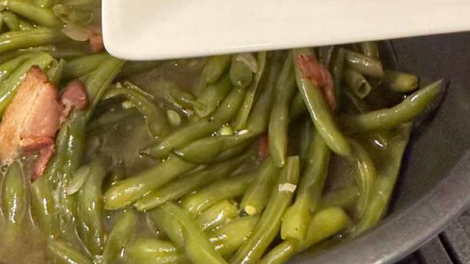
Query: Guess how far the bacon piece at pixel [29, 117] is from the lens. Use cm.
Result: Approximately 47.6cm
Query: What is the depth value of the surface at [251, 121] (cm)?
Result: Approximately 47.5cm
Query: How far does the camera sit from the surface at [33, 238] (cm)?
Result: Approximately 45.5cm
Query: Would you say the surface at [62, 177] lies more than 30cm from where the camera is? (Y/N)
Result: Y
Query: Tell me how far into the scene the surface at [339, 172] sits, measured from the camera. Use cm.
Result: Approximately 47.3cm
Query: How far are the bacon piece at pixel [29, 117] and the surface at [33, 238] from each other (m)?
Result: Approximately 0.051m
